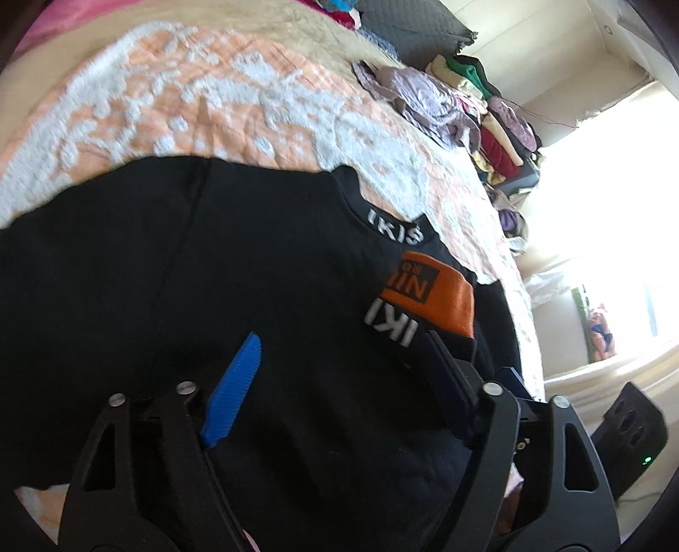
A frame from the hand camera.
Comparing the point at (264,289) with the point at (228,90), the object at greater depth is the point at (228,90).
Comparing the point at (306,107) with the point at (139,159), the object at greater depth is the point at (306,107).
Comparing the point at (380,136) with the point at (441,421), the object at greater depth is the point at (380,136).
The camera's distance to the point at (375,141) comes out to 349 mm.
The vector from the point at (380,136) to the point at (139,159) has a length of 353 mm.
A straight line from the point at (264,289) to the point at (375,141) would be 303 mm long.
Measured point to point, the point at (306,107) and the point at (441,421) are 377 mm apart.
